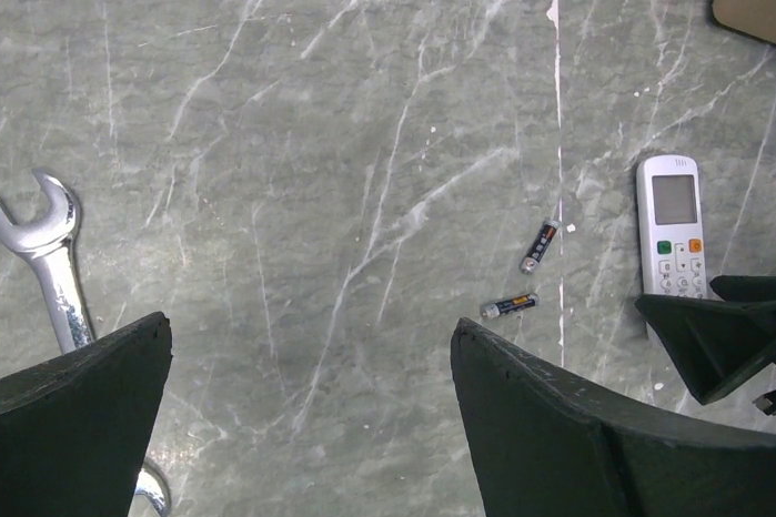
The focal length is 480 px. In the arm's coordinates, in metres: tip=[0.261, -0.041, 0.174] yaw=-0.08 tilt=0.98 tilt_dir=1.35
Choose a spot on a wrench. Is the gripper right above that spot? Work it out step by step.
Wrench: at (38, 241)
Spot straight below the gripper: (267, 314)
Offset right in the picture ≈ -0.135 m
Offset up in the picture ≈ 0.042 m
Picture right, in the arm's axes = (cos(yaw), sin(yaw)) = (cos(-0.08), sin(-0.08)) = (0.997, -0.080)
Picture up, in the arm's axes = (-sin(yaw), cos(yaw)) = (0.080, 0.997)
Move = offset right × picture right + offset up × picture up = -0.135 × (0.997, -0.080) + 0.042 × (0.080, 0.997) = (-0.131, 0.053) m
New position = tip + move = (0.261, -0.041) + (-0.131, 0.053) = (0.130, 0.012) m
Length of the move = √((-0.131)² + 0.053²) = 0.141 m
Lined up (within 0.02 m)? 0.141 ≥ 0.02, so no
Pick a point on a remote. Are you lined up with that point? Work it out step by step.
Remote: at (668, 182)
Spot straight below the gripper: (267, 314)
Offset right in the picture ≈ 0.292 m
Offset up in the picture ≈ 0.100 m
Picture right, in the arm's axes = (cos(yaw), sin(yaw)) = (cos(-0.08), sin(-0.08)) = (0.997, -0.080)
Picture up, in the arm's axes = (-sin(yaw), cos(yaw)) = (0.080, 0.997)
Move = offset right × picture right + offset up × picture up = 0.292 × (0.997, -0.080) + 0.100 × (0.080, 0.997) = (0.299, 0.076) m
New position = tip + move = (0.261, -0.041) + (0.299, 0.076) = (0.560, 0.035) m
Length of the move = √(0.299² + 0.076²) = 0.309 m
Lined up (within 0.02 m)? 0.309 ≥ 0.02, so no
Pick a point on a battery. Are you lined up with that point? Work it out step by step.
Battery: at (544, 237)
Spot straight below the gripper: (267, 314)
Offset right in the picture ≈ 0.195 m
Offset up in the picture ≈ 0.056 m
Picture right, in the arm's axes = (cos(yaw), sin(yaw)) = (cos(-0.08), sin(-0.08)) = (0.997, -0.080)
Picture up, in the arm's axes = (-sin(yaw), cos(yaw)) = (0.080, 0.997)
Move = offset right × picture right + offset up × picture up = 0.195 × (0.997, -0.080) + 0.056 × (0.080, 0.997) = (0.199, 0.040) m
New position = tip + move = (0.261, -0.041) + (0.199, 0.040) = (0.460, -0.001) m
Length of the move = √(0.199² + 0.040²) = 0.203 m
Lined up (within 0.02 m)? 0.203 ≥ 0.02, so no
